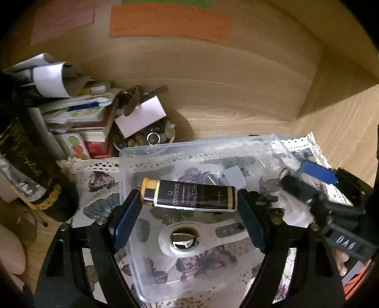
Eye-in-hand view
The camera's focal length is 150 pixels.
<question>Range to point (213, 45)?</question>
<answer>Estimated at 20.0 centimeters.</answer>
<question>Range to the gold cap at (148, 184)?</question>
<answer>Estimated at 11.1 centimeters.</answer>
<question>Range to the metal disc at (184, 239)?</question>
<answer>Estimated at 13.0 centimeters.</answer>
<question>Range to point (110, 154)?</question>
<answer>Estimated at 18.6 centimeters.</answer>
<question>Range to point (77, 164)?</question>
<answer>Estimated at 15.9 centimeters.</answer>
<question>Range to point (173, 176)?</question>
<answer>Estimated at 22.8 centimeters.</answer>
